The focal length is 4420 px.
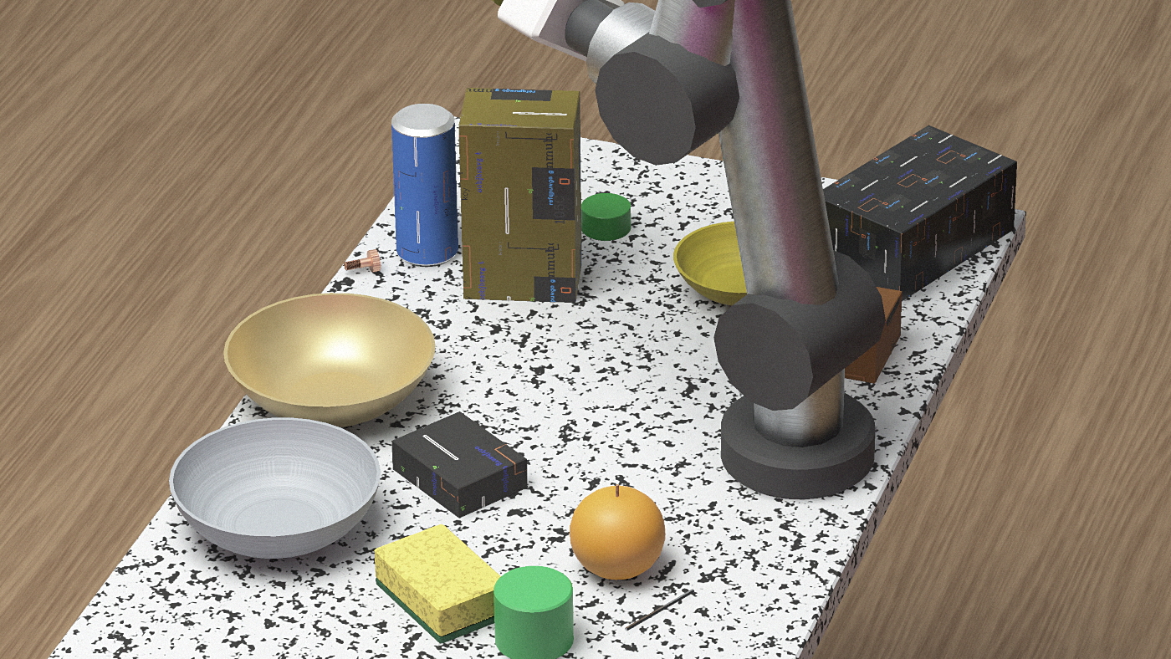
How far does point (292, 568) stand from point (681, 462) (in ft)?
1.089

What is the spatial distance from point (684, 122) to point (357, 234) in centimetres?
185.4

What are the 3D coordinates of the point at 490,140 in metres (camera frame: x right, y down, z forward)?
(-0.078, -0.155, 3.628)

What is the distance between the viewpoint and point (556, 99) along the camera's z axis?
365.6 centimetres

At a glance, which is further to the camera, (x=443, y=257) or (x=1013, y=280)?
(x=1013, y=280)

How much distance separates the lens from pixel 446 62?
17.909 ft

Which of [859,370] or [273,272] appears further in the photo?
[273,272]

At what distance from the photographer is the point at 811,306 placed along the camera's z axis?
339.5 centimetres

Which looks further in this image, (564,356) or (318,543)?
(564,356)

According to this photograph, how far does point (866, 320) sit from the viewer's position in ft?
11.252

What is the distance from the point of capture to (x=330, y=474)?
346.1cm

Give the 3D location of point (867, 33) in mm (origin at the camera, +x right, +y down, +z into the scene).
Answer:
(352, -368, 5510)

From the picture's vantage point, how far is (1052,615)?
4.470m

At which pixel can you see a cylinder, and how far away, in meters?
[534,613], 3.254 meters

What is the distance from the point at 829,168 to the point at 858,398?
1.671m

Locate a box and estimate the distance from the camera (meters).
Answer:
(922, 208), 3.696 meters

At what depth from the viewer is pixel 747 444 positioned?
3.461 metres

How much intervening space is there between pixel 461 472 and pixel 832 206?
0.456m

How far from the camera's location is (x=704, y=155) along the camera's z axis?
5260 mm
